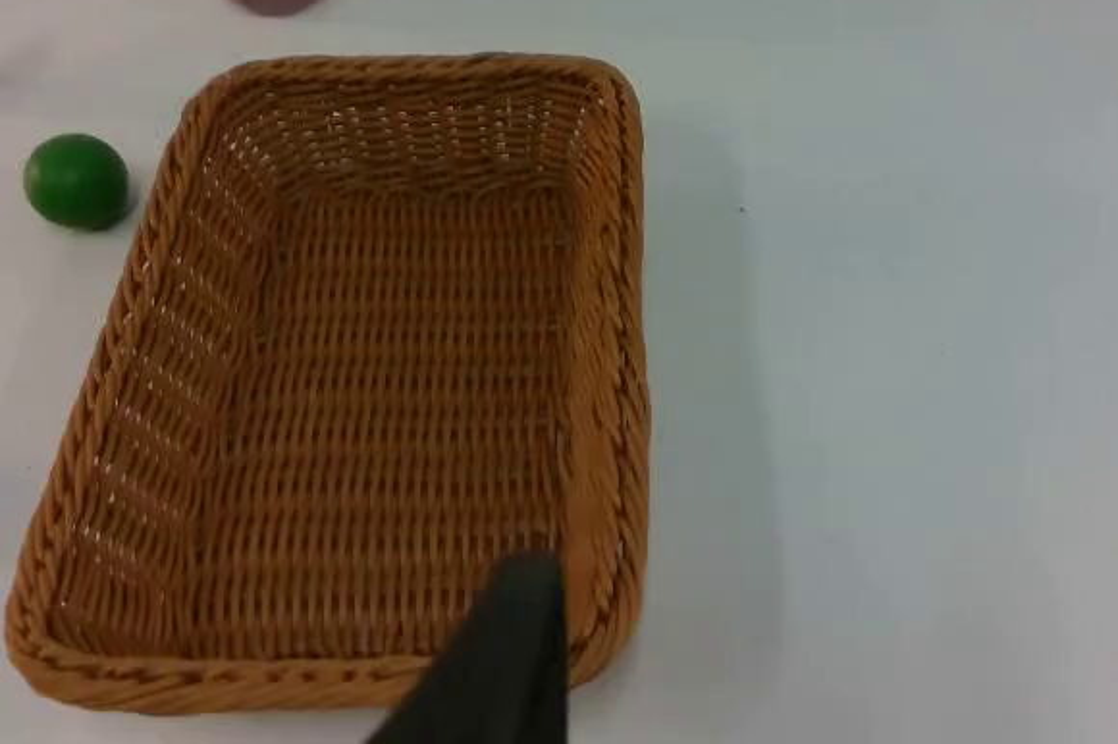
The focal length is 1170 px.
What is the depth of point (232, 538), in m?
0.436
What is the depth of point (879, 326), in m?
0.500
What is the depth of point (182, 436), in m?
0.448
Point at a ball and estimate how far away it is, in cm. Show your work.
Pixel: (78, 184)
Opposite edges: (77, 133), (77, 230)
Apparent size = 230 - 133 = 97 px
Actual size ~ 4.4 cm
Depth = focal length * actual size / apparent size = 1170 * 4.4 / 97 = 53.1 cm
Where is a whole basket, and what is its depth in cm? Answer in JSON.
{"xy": [369, 378], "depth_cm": 48.4}
